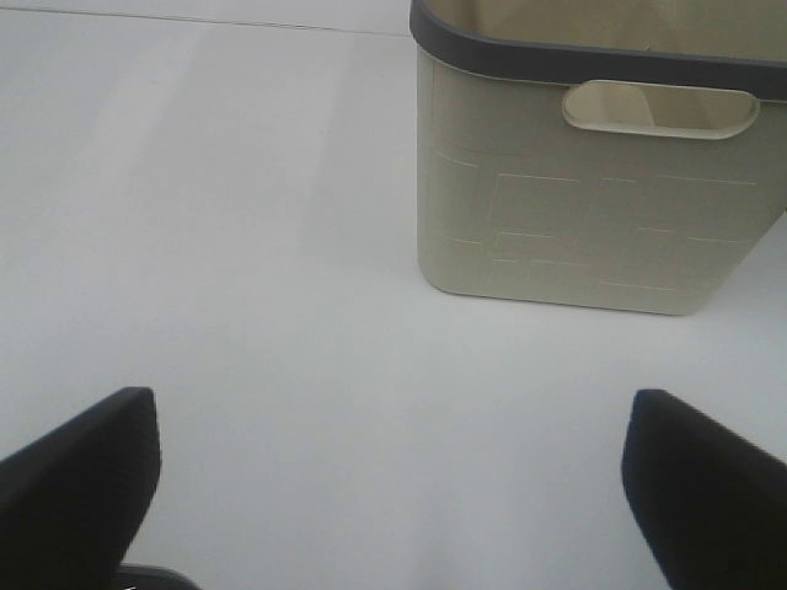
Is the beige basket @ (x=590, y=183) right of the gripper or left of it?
Right.
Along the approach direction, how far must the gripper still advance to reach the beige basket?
0.235 m.
